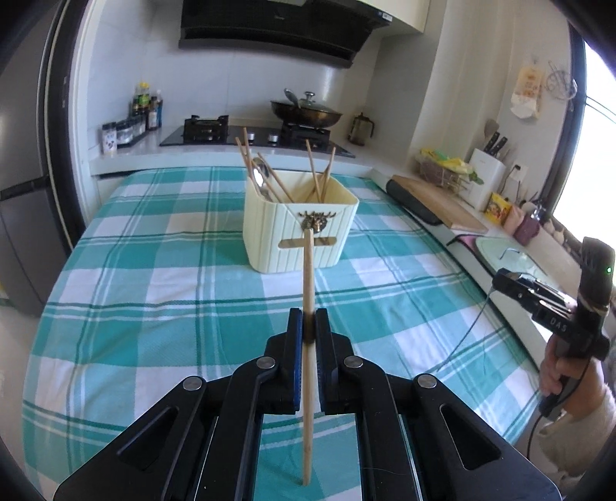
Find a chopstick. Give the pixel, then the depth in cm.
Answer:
[308,278], 14.2 cm

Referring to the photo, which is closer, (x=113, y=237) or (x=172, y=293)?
(x=172, y=293)

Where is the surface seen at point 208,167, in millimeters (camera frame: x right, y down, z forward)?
(-303, -274, 662)

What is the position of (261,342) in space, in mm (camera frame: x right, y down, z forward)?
(-54, 107, 277)

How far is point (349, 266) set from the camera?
16.98 inches

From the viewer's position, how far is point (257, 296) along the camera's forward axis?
0.333 m

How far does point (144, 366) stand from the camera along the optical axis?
20.5 cm

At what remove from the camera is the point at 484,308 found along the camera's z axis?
40.2 centimetres

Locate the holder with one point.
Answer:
(298, 227)

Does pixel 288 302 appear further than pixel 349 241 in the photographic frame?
No

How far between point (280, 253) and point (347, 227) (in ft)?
0.371

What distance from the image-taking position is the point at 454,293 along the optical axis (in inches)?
16.79

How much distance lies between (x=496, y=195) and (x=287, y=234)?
0.951m

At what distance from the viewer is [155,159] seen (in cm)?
58.6

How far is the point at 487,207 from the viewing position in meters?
0.801

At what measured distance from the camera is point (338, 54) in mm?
883

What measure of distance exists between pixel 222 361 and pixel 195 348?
3.7cm

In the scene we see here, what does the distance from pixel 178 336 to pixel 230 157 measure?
1.933 ft

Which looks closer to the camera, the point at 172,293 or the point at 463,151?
the point at 172,293
